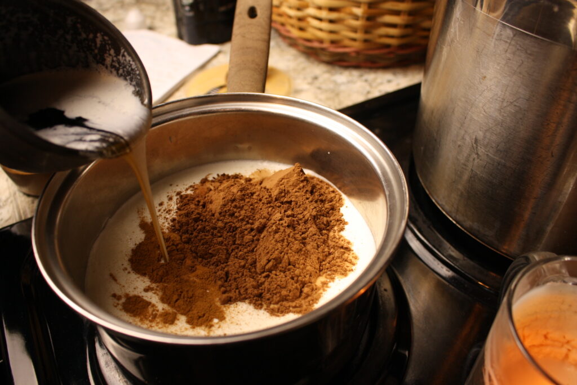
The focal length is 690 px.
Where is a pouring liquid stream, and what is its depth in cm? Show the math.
Location: (146, 190)
Edge pixels: (134, 146), (166, 262)
Size in the image = sqrt((166 - 134)^2 + (262 - 146)^2) = 120 px
True size: about 5.4 cm
Depth = focal length * true size / size in the image = 690 * 5.4 / 120 = 31.1 cm
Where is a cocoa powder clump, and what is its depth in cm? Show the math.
Location: (247, 245)
Edge pixels: (133, 269), (344, 224)
Size in the image = sqrt((344 - 133)^2 + (269 - 224)^2) = 216 px
True size: about 10.3 cm
Depth = focal length * true size / size in the image = 690 * 10.3 / 216 = 32.9 cm
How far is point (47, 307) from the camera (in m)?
0.327
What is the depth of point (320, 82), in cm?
47.2
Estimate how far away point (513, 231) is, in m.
0.307
